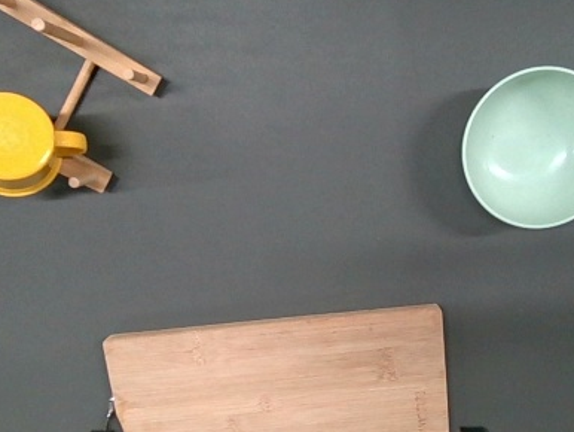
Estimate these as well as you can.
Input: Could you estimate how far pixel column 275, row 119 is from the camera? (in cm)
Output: 53.8 cm
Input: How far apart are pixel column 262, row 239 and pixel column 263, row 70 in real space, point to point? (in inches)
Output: 6.1 in
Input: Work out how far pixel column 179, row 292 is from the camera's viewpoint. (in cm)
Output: 57.0 cm
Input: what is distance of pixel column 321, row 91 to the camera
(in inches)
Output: 20.9 in
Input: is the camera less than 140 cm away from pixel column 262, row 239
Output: Yes
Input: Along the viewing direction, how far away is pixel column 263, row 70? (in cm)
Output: 53.2 cm
